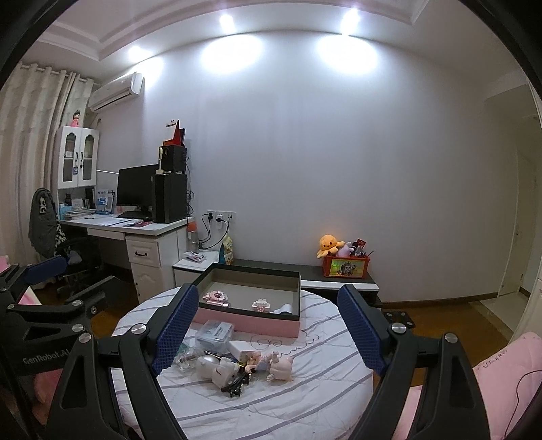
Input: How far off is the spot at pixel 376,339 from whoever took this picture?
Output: Roughly 6.6 centimetres.
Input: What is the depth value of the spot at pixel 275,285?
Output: Roughly 61.8 centimetres.
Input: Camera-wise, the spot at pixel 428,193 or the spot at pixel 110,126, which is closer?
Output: The spot at pixel 428,193.
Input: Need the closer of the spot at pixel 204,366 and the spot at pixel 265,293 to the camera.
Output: The spot at pixel 204,366.
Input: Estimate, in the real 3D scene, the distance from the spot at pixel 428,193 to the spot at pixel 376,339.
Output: Roughly 190.9 centimetres.
